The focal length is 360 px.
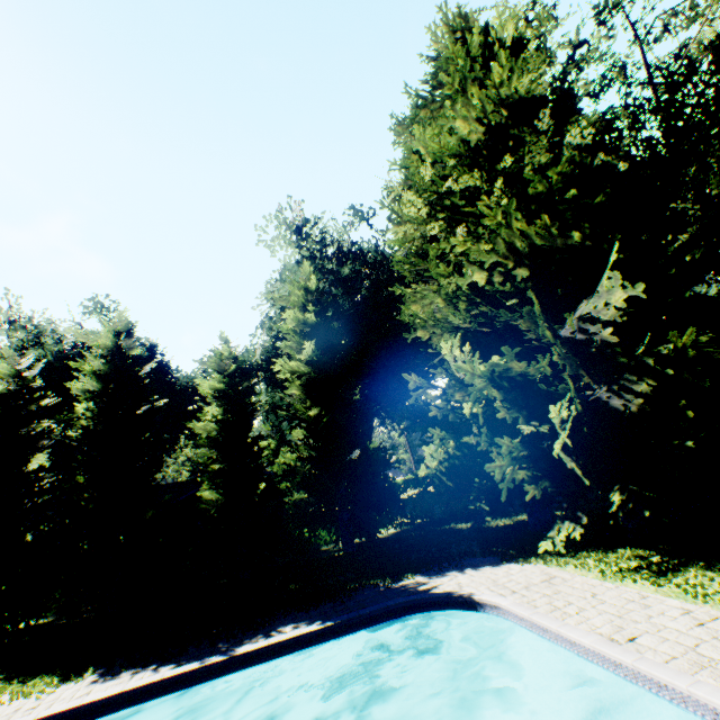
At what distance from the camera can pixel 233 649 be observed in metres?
9.51

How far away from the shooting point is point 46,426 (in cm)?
1675

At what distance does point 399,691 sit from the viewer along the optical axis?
981 centimetres

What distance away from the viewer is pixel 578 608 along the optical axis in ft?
26.7

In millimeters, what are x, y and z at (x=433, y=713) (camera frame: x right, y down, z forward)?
(1786, 8577, 8727)

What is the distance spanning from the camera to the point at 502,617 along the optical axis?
917 cm

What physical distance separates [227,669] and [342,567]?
23.2ft

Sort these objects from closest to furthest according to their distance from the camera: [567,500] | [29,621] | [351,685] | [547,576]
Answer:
1. [351,685]
2. [547,576]
3. [567,500]
4. [29,621]

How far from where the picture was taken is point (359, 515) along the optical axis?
17469mm

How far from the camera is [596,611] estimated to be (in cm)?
784

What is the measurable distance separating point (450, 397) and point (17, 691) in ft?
49.7

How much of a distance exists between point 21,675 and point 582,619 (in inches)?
595

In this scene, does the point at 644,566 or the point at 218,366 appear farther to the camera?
the point at 218,366

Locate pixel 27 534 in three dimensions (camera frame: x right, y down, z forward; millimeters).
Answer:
(-14977, 7881, 16219)

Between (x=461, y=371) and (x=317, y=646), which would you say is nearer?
(x=317, y=646)

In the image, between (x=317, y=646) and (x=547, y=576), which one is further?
(x=547, y=576)

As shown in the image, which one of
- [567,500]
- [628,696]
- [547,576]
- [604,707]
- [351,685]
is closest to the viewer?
[628,696]

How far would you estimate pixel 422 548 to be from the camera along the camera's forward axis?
16375 mm

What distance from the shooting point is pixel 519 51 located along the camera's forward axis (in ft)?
51.4

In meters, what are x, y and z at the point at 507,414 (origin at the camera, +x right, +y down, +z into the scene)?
(4.92, 1.81, 11.96)

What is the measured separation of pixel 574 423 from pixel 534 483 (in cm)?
311

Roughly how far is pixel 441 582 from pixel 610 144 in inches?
653

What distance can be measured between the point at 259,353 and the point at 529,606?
86.2 ft
